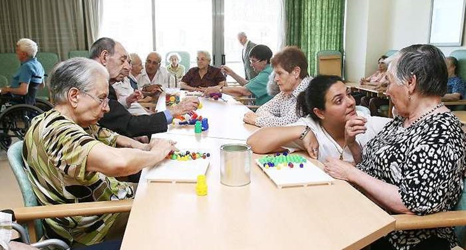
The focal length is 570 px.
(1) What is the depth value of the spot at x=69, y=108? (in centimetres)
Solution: 220.4
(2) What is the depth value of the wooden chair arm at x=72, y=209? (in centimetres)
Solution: 205.8
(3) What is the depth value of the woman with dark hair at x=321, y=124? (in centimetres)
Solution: 257.5
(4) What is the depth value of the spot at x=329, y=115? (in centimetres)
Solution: 252.2
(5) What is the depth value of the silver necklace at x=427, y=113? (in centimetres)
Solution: 214.9
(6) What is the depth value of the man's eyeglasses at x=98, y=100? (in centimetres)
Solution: 224.5
